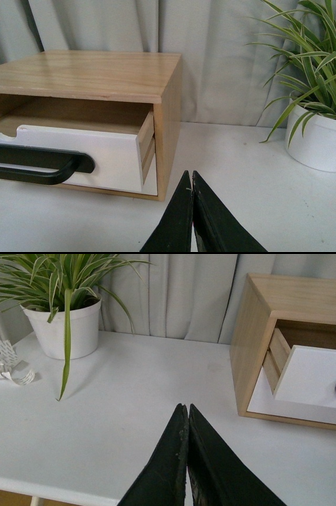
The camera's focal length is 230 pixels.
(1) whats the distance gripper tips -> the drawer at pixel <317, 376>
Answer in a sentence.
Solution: The gap is 24.5 cm.
